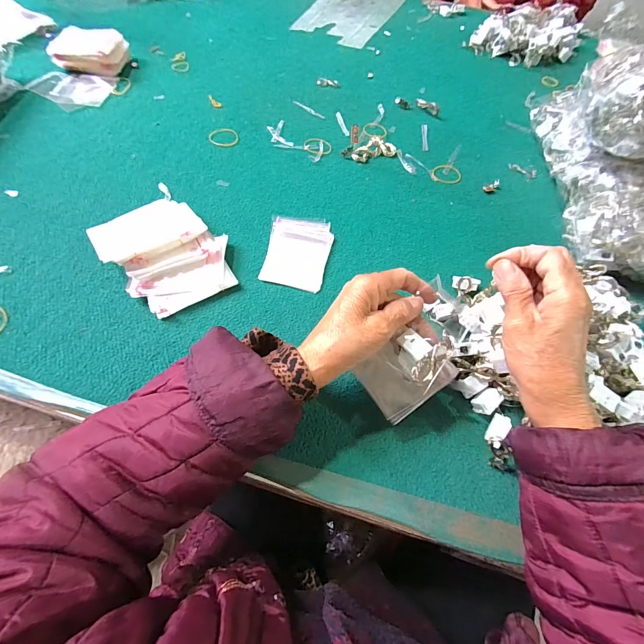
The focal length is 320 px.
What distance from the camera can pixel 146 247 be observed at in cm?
36.0

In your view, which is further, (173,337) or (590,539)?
(173,337)

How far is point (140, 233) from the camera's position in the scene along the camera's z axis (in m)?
0.373

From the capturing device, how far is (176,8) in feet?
2.347

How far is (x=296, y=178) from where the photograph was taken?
478 mm

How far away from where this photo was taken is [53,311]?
35.2 cm

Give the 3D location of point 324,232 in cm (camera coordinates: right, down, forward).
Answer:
(0.3, -11.8, 42.7)

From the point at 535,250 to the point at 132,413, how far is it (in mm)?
340

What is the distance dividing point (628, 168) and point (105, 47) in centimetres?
80.6

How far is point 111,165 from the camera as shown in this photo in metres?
0.466

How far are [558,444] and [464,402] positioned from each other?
108mm

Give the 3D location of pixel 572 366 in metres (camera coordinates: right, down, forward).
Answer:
(0.177, 0.031, 0.229)

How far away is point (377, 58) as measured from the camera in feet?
2.161

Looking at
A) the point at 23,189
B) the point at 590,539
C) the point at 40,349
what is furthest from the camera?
the point at 23,189

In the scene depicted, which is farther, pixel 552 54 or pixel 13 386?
pixel 552 54

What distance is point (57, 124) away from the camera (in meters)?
0.503

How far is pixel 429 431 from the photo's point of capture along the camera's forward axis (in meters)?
0.316

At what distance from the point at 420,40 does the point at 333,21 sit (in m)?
0.203

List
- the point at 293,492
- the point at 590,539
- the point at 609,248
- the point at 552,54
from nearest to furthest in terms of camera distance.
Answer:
the point at 590,539 < the point at 293,492 < the point at 609,248 < the point at 552,54

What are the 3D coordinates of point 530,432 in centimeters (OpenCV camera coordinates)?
(15.5, 8.2, 24.2)

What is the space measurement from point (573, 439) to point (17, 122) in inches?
31.71

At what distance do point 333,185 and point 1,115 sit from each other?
0.538 meters

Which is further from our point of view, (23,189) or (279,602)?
(23,189)
